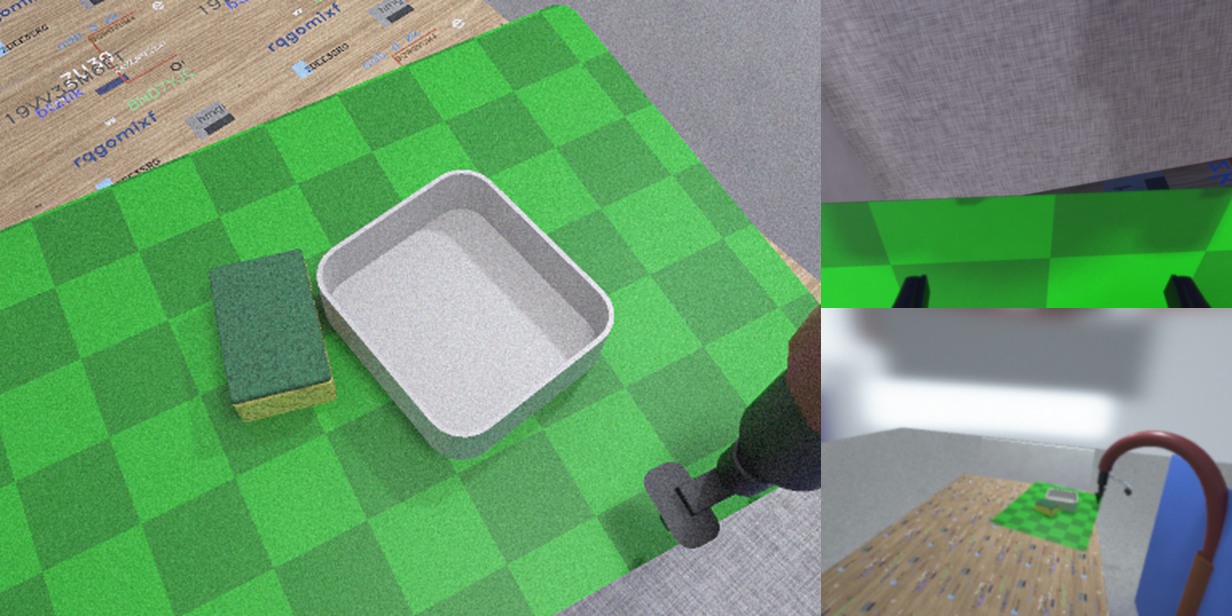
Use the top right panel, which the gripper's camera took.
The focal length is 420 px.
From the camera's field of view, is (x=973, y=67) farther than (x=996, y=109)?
No

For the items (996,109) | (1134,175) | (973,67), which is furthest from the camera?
(996,109)

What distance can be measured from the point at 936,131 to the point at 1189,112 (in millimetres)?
585

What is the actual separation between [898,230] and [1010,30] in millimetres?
727

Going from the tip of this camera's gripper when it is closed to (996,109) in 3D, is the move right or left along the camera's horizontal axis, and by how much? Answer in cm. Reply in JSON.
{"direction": "left", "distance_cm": 7.3}

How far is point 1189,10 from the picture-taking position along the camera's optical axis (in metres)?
0.815

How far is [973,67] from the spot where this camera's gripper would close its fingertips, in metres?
0.784

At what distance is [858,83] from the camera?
87.3 cm

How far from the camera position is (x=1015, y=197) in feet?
0.435

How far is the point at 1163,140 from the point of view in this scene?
103.4 centimetres

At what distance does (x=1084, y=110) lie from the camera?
3.140 ft

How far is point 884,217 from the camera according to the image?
13.5 centimetres

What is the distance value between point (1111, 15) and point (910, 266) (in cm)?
75.3

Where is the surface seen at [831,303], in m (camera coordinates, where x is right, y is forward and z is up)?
(-0.078, 0.168, -0.060)

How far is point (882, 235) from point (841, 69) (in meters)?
0.805

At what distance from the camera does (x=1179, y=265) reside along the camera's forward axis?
6.47 inches

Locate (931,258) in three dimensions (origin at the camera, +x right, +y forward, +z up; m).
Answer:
(-0.034, 0.152, -0.038)

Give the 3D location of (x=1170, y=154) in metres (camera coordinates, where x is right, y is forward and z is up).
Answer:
(0.361, 1.067, -0.001)

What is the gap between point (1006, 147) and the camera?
101.7 cm

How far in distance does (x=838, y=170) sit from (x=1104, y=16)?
0.640 m

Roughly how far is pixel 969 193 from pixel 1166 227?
995 millimetres

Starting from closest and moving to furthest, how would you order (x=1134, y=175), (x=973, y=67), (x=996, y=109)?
1. (x=1134, y=175)
2. (x=973, y=67)
3. (x=996, y=109)

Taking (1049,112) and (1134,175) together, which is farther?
(1049,112)

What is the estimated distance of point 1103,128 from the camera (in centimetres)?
99.7

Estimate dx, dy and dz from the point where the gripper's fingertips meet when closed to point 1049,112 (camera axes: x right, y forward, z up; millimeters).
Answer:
(45, 834, 130)
